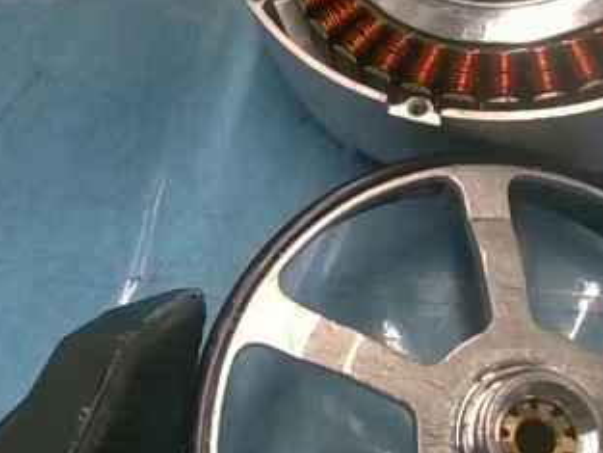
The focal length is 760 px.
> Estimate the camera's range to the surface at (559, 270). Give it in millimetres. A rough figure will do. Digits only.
126
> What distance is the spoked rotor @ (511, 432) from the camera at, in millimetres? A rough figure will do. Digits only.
98
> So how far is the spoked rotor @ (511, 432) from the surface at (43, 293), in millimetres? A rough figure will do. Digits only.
93
